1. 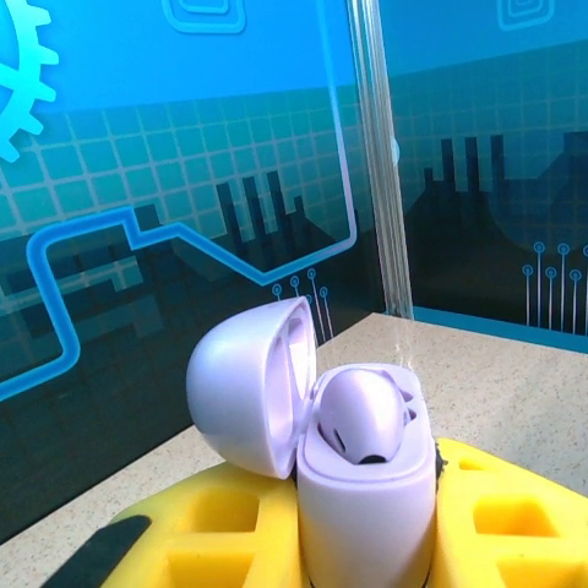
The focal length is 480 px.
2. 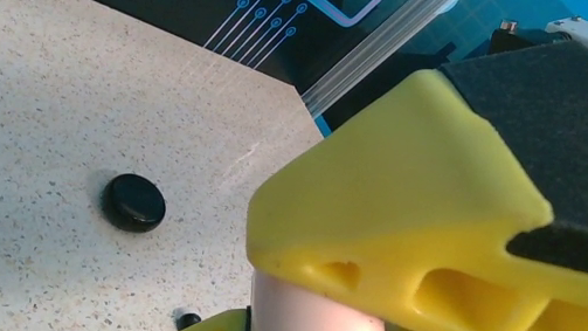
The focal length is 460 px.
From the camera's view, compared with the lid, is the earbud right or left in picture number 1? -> Right
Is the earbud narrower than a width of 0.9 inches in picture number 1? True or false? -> True
